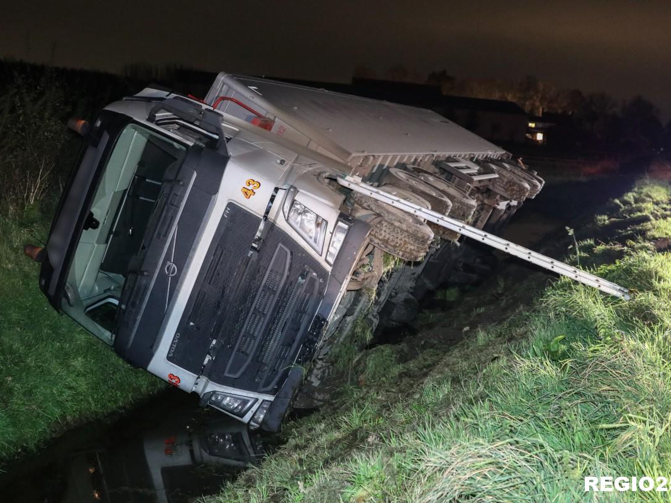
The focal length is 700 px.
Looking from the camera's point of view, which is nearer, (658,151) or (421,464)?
(421,464)

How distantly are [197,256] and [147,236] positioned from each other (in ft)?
1.51

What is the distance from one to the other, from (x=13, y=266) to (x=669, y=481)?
22.0 feet

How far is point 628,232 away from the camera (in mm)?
11559

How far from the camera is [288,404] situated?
5494mm

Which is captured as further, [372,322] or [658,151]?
[658,151]

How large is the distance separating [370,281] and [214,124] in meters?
1.84

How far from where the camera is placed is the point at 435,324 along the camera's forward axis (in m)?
8.91

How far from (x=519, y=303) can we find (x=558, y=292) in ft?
5.49

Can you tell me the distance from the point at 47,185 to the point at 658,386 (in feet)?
28.8

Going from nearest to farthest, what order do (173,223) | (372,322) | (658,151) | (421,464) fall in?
(421,464) → (173,223) → (372,322) → (658,151)

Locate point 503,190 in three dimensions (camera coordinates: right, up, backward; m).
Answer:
(2.58, 0.94, -10.70)

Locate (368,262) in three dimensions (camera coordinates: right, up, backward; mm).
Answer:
(288, -95, -6026)

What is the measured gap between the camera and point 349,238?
5409 millimetres

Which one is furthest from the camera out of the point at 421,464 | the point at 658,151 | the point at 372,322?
the point at 658,151

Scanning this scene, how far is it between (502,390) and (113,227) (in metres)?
4.40

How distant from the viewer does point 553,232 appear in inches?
647

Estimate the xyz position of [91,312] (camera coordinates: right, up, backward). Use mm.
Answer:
(-2234, -556, -6453)

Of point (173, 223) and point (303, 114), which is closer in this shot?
point (173, 223)

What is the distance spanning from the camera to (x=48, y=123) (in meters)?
9.86

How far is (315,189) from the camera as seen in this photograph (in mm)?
5458

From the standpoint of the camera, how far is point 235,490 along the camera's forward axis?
4.65 meters

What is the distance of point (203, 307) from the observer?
206 inches
